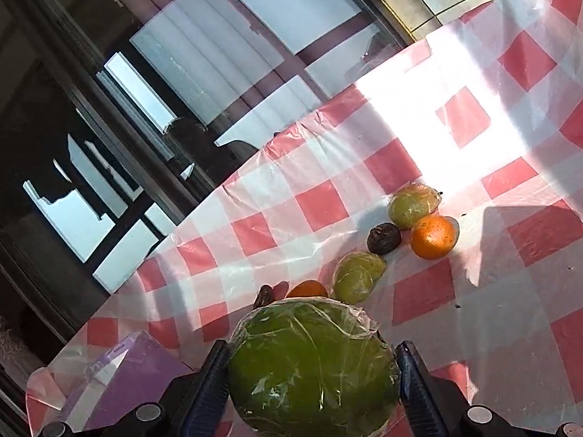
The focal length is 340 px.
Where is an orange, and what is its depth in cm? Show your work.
Position in the image: (432, 234)
Edge pixels: (429, 259), (438, 215)
Size in the image = √((438 - 429)² + (259 - 215)²) = 45 px
True size ≈ 3.9 cm
Depth = focal length · true size / size in the image = 340 · 3.9 / 45 = 29.5 cm
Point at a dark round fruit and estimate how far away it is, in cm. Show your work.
Position in the image: (384, 237)
Edge pixels: (367, 247), (399, 230)
Size in the image = √((399 - 367)² + (247 - 230)²) = 36 px
True size ≈ 3.9 cm
Depth = focal length · true size / size in the image = 340 · 3.9 / 36 = 36.8 cm
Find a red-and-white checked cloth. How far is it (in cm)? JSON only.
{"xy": [579, 118], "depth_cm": 24.7}
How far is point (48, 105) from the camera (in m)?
0.608
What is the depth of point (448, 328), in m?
0.218
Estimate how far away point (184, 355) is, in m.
0.528
